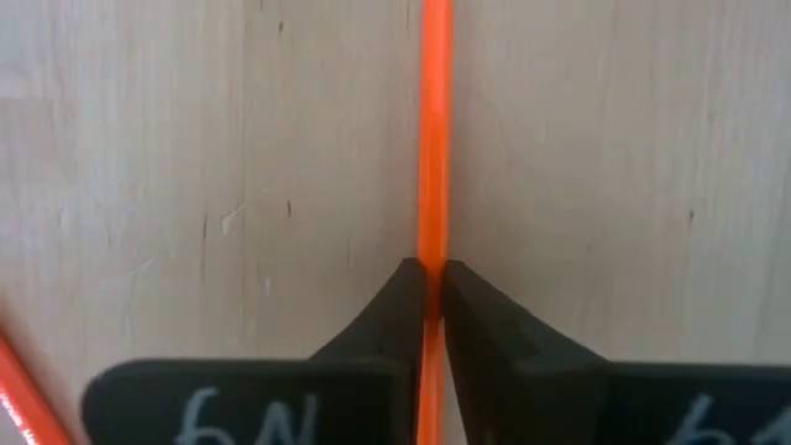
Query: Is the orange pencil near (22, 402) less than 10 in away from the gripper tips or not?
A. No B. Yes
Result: B. Yes
